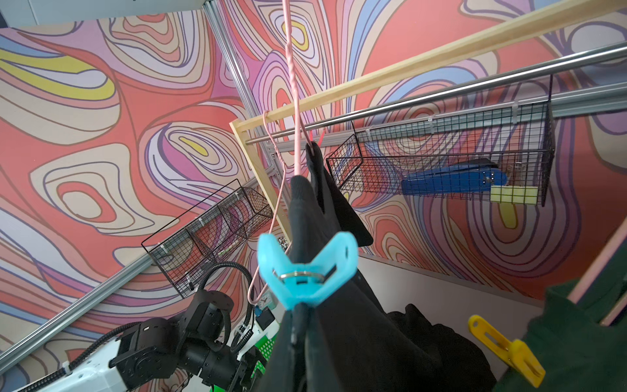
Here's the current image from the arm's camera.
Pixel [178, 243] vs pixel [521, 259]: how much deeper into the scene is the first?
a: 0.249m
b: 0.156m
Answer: b
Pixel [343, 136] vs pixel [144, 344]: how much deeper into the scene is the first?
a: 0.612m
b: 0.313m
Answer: b
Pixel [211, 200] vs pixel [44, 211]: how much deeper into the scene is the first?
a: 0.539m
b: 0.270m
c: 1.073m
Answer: b
